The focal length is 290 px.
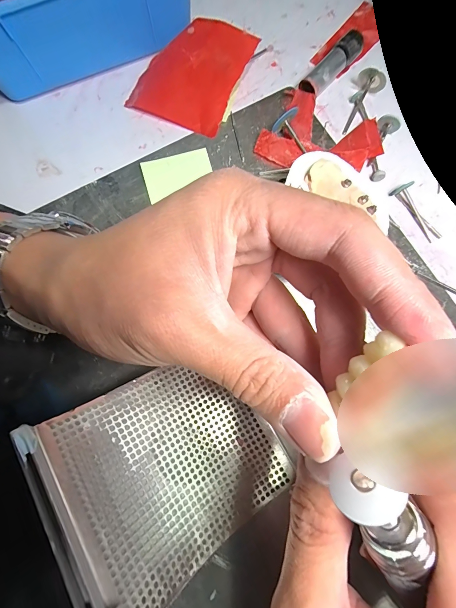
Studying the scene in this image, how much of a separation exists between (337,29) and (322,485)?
33.5 centimetres

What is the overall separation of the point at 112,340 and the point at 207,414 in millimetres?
112

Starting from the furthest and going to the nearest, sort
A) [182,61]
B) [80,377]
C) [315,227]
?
[182,61], [80,377], [315,227]

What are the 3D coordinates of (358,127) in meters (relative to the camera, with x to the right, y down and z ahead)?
(0.100, -0.136, 0.223)

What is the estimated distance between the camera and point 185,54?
0.222m

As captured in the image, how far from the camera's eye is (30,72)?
220 millimetres

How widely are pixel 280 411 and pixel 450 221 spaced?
21.2cm

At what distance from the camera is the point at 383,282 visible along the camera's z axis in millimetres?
71

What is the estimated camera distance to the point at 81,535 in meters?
0.120

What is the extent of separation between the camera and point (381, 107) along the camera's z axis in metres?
0.228

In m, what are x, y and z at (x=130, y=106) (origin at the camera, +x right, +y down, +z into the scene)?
(-0.077, -0.156, 0.229)

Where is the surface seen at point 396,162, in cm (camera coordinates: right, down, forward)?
(12.8, -10.7, 22.0)

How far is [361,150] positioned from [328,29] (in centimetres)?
12.8

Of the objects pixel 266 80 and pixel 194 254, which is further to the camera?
pixel 266 80

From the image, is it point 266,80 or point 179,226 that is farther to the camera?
point 266,80

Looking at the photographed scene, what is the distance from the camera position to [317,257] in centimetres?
8.4

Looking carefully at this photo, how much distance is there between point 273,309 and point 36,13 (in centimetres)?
24.4

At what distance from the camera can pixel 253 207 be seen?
3.41 inches

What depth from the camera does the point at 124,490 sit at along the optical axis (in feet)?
0.489

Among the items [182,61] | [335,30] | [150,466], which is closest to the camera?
[150,466]

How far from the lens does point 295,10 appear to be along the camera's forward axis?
0.824 feet

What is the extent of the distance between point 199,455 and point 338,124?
0.855 feet

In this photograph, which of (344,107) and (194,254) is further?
(344,107)
